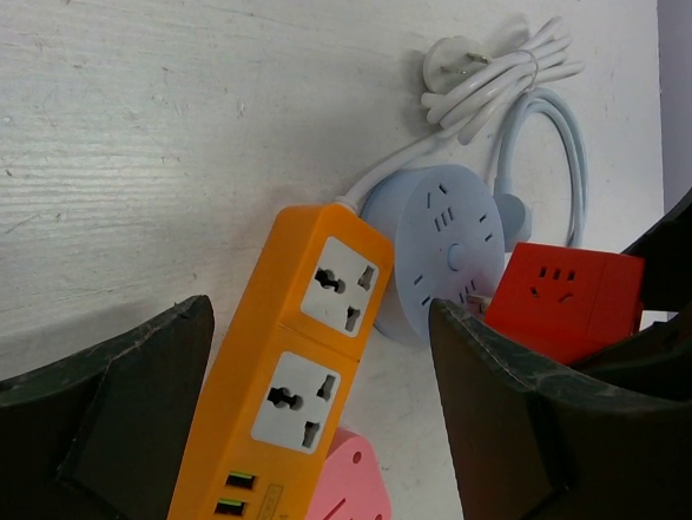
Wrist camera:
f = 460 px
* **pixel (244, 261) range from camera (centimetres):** 19.7
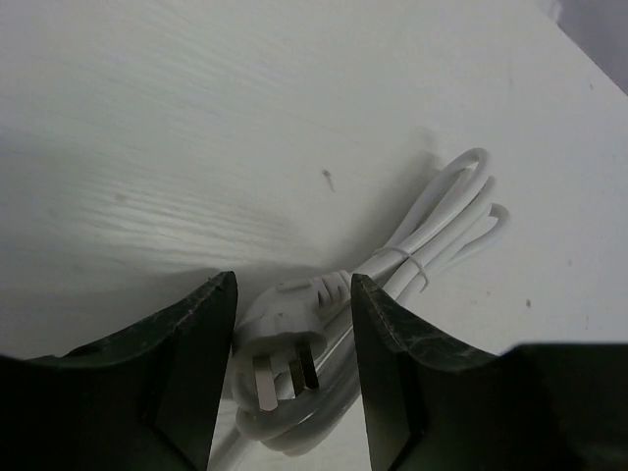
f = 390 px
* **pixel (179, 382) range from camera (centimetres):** 8.5
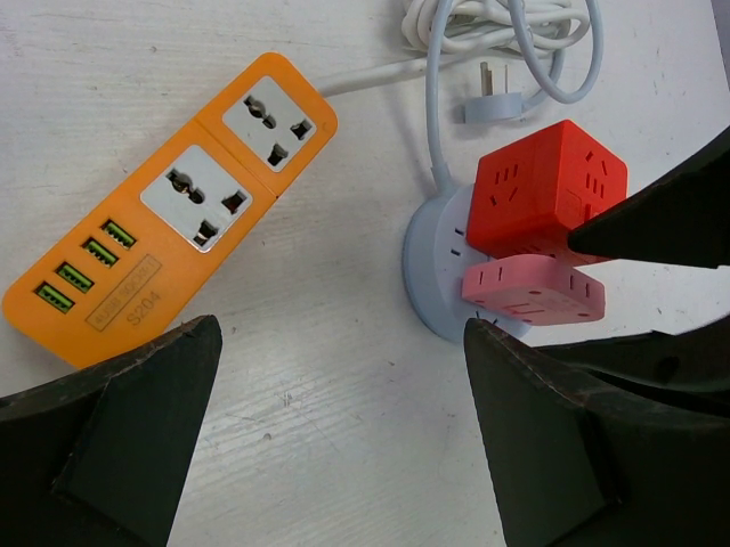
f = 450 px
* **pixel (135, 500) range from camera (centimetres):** 9.6
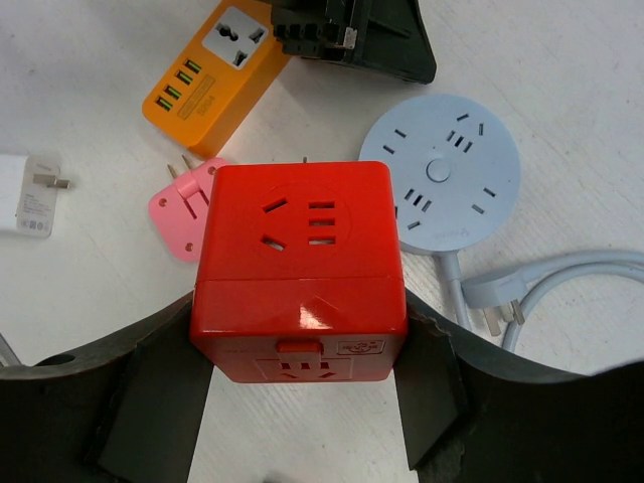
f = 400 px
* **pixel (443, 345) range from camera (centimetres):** 8.6
